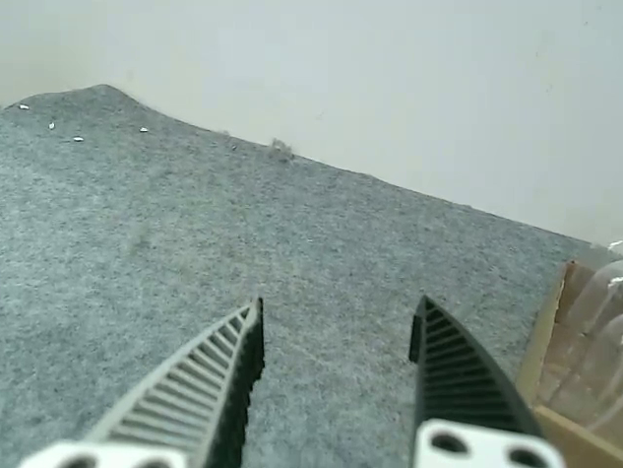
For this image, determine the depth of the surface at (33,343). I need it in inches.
11 in from the camera.
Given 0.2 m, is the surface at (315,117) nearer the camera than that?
Nope
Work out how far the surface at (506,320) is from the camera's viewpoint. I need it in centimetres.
The depth is 35 cm.
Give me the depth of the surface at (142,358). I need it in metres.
Somewhere near 0.27 m.
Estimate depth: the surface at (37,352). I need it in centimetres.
It's about 26 cm away.
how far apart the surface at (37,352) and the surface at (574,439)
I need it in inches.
~12 in
